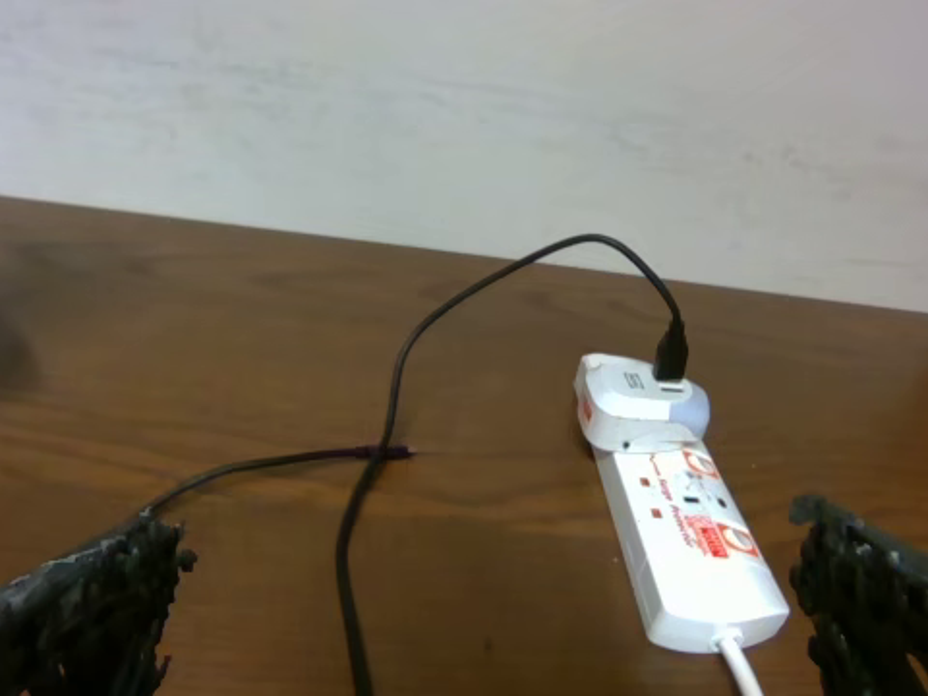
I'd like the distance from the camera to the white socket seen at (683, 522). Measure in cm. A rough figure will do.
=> 30 centimetres
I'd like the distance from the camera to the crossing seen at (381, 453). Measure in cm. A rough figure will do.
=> 35 centimetres
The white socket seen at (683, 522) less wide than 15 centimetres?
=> yes
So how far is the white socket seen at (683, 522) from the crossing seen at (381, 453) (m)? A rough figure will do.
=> 0.16 metres
